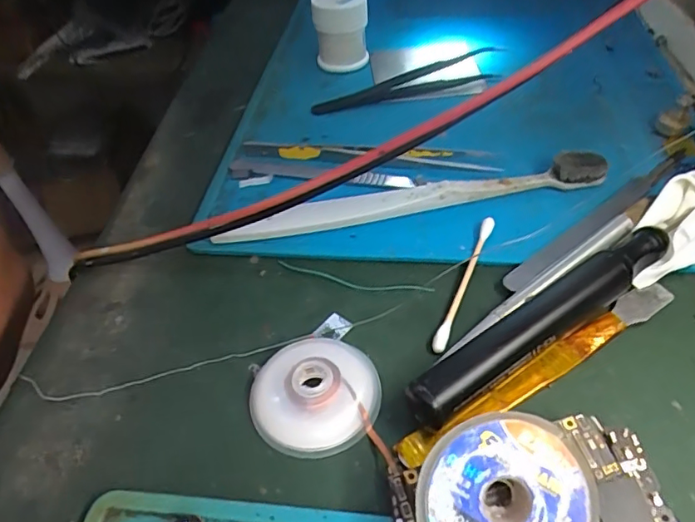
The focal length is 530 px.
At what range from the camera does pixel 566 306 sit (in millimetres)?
187

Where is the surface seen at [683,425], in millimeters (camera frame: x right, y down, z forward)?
(109, 53, 171)

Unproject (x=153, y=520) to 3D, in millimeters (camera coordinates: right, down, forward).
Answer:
(-59, 78, 159)

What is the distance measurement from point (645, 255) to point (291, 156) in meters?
0.170

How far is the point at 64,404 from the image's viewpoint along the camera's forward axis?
0.189 metres

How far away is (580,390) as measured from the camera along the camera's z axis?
0.180 metres

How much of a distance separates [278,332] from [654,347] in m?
0.139

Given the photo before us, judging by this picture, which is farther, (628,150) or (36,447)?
(628,150)

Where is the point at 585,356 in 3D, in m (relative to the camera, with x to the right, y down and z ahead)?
(0.086, 0.034, 0.191)

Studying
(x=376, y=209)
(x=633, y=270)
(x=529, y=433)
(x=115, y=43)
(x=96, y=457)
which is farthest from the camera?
(x=115, y=43)

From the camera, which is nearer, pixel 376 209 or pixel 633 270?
pixel 633 270

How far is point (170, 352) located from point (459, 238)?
129mm

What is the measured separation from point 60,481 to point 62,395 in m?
0.033

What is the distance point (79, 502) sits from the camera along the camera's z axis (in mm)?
166

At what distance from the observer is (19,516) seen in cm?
16.4

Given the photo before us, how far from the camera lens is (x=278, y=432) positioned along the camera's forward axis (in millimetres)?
177

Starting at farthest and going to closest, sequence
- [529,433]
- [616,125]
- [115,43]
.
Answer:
[115,43] > [616,125] > [529,433]

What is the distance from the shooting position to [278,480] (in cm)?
16.8

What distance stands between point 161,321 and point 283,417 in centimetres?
7.2

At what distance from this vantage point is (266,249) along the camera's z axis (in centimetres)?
23.6

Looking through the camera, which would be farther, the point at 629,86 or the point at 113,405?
the point at 629,86

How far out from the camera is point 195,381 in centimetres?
19.6

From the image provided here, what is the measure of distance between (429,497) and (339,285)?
102 millimetres
